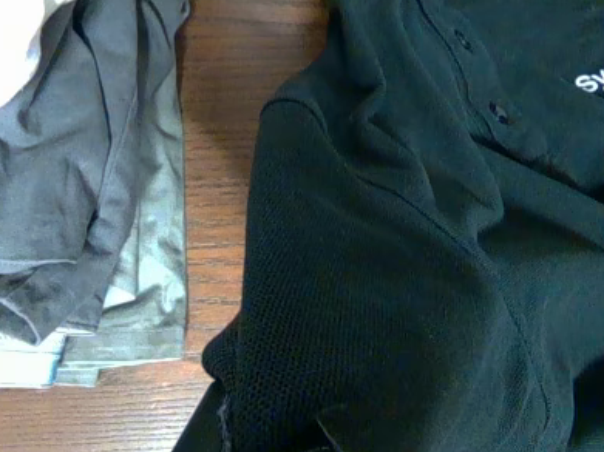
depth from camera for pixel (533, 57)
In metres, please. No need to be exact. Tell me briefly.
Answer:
About 0.30 m.
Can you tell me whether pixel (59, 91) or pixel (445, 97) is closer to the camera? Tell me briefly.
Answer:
Pixel (59, 91).
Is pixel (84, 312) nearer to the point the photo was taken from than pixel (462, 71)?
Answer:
yes
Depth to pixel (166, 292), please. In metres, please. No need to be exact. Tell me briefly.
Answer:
Close to 0.26 m.
